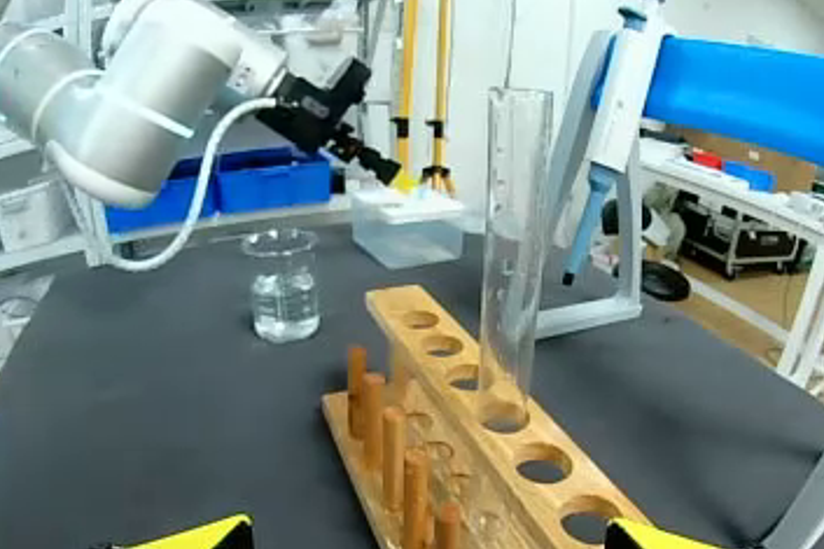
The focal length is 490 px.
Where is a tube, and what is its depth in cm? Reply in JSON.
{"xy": [519, 197], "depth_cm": 14.9}
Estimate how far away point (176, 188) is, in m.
1.47
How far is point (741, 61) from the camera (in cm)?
22.0
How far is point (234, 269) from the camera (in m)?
0.56
